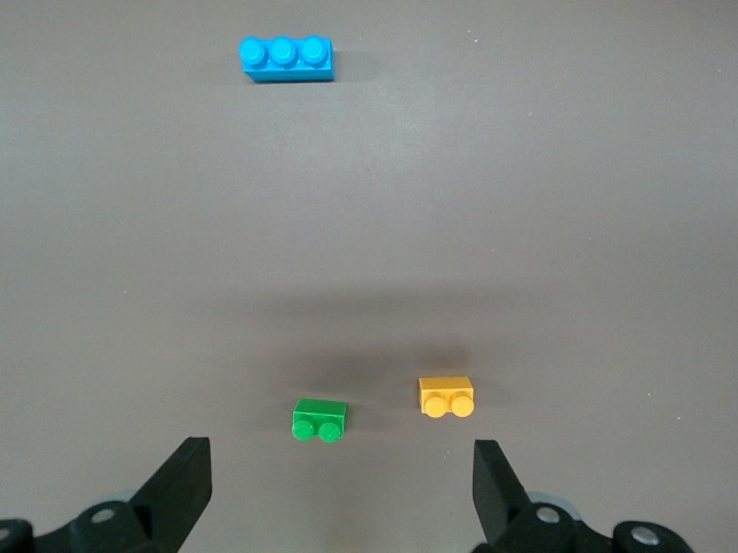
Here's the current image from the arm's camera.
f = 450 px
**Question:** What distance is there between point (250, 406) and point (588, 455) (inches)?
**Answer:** About 18 in, straight-line.

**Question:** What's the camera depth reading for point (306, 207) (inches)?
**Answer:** I'd estimate 21 in.

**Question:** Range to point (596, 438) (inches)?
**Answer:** 23 in, roughly.

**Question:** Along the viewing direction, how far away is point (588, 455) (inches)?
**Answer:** Its depth is about 23 in.

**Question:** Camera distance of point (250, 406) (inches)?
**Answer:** Close to 23 in.

